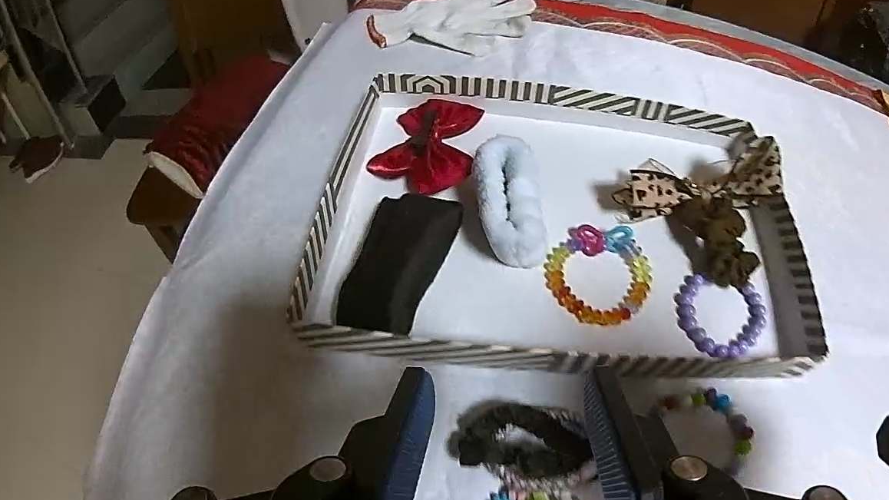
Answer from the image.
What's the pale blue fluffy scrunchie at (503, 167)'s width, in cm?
3.8 cm
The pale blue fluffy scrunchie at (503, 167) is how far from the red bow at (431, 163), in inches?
2.2 in
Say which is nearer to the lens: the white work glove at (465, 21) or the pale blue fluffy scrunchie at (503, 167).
The pale blue fluffy scrunchie
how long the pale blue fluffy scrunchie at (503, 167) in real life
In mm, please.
87 mm
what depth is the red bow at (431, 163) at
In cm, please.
32.4 cm
